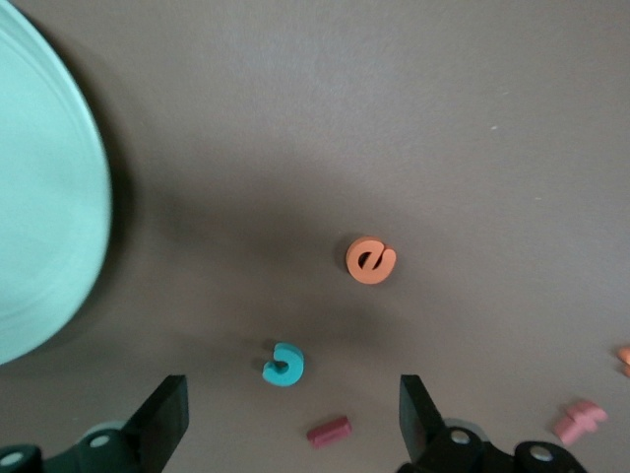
how much further does the gripper need to advance to be level with the green plate at [49, 196] Close to 1.3 inches.
In which direction and by how much should the end effector translate sideways to align with the green plate at [49, 196]? Probably 4.9 inches to the left.
